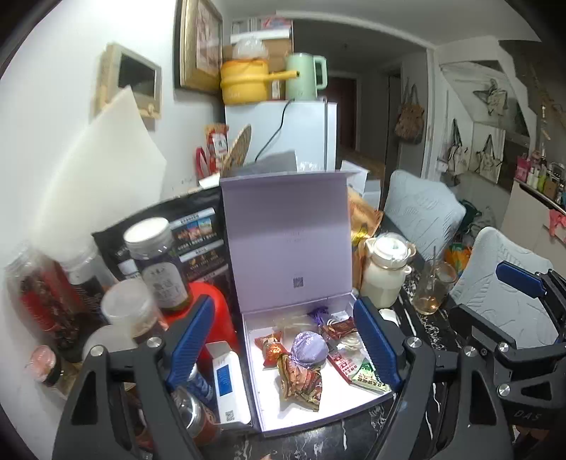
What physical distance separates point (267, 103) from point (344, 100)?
311.3 cm

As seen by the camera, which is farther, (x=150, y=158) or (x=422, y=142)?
(x=422, y=142)

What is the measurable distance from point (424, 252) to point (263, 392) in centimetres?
63.4

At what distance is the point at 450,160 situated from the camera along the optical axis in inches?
56.68

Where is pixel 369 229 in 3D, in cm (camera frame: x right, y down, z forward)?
(16.2, -1.9, 37.9)

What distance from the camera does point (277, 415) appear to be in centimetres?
25.5

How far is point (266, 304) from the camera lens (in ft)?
1.260

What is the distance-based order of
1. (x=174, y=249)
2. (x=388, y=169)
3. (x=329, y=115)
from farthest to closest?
(x=388, y=169)
(x=329, y=115)
(x=174, y=249)

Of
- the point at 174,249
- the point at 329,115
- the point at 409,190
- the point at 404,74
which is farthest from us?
the point at 404,74

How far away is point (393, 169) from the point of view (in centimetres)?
260.8

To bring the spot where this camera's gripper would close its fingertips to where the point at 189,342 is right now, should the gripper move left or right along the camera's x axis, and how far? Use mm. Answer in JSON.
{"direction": "left", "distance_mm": 40}

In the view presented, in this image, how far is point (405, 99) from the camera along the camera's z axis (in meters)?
1.705

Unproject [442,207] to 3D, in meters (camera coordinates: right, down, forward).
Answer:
(0.532, -0.106, 0.574)

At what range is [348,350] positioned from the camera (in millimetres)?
346

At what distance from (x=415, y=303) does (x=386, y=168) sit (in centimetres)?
293.0

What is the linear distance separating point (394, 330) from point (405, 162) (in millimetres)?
2529

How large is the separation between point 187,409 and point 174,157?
647 millimetres

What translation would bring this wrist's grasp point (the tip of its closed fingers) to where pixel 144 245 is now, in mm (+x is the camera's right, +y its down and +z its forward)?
(-145, -29, 67)

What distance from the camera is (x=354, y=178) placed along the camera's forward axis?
2.714ft

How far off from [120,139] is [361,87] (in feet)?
12.692

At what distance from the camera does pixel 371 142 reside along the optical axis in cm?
306.9

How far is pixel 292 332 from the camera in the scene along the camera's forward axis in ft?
1.225

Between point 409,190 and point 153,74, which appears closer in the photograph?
point 153,74

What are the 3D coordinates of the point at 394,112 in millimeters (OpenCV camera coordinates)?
(1540, -1733, 2297)

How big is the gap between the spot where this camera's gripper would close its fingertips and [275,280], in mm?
251

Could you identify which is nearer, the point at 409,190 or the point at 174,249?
the point at 174,249

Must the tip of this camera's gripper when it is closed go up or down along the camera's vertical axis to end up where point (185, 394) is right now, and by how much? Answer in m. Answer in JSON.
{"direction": "down", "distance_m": 0.152}
